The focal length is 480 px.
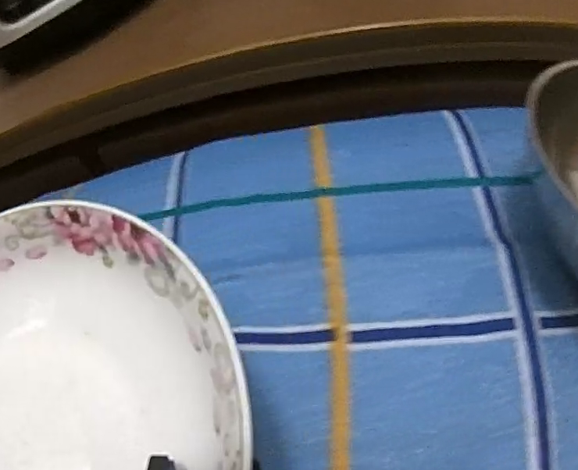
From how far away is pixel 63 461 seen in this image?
0.12m

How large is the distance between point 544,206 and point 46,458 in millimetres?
199

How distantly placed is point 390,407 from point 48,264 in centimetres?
13.5

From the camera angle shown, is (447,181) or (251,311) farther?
(447,181)

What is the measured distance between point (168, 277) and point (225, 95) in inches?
7.25

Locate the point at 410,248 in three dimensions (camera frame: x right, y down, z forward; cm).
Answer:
(5.4, 0.4, 20.8)

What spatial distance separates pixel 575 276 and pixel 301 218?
13.1 centimetres

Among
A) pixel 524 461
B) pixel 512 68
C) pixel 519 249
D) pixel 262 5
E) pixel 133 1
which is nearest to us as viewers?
pixel 524 461

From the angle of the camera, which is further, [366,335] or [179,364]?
[366,335]

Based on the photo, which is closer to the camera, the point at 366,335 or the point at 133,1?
the point at 366,335

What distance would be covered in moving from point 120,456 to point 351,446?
85mm

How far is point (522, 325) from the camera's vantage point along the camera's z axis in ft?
0.58

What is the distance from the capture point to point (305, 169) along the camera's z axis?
25.0 centimetres

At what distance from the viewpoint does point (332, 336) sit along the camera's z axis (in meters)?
0.19

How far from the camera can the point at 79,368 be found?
139 millimetres

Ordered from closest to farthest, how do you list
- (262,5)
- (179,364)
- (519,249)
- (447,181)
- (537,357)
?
(179,364), (537,357), (519,249), (447,181), (262,5)

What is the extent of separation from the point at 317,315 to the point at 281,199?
6.8 cm

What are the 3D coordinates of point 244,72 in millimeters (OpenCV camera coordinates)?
(-22, -96, 268)

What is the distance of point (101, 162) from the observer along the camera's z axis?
12.59 inches

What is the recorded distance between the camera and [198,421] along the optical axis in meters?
0.12

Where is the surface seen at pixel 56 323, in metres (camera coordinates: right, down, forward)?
(-0.079, 0.028, 0.148)

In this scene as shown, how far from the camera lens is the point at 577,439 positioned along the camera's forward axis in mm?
145

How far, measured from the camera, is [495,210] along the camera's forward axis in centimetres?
21.2
